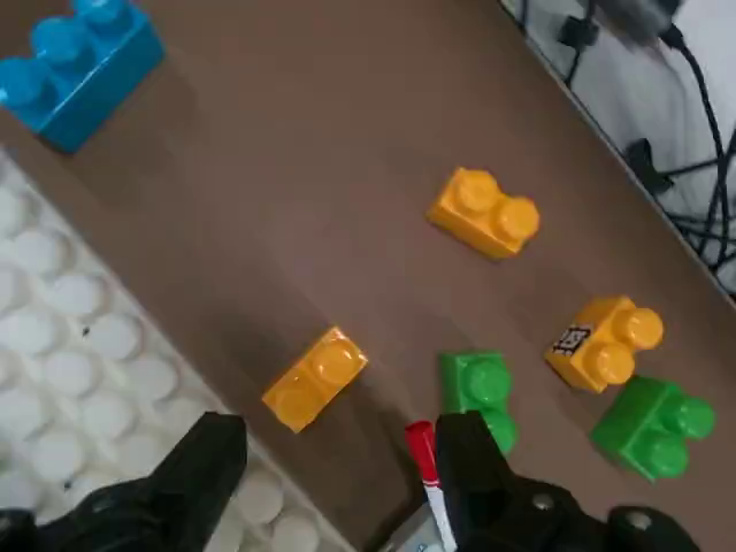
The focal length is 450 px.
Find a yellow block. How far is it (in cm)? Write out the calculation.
Location: (314, 377)
Endpoints: (277, 418), (353, 342)
Size in the image = √((353 − 277)² + (418 − 342)²) = 107 px
True size ≈ 6.0 cm
Depth = focal length × true size / size in the image = 450 × 6.0 / 107 = 25.2 cm
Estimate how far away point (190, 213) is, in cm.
29.9
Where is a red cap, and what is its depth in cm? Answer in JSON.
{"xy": [421, 446], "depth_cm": 25.7}
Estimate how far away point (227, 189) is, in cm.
30.4
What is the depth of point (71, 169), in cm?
28.9
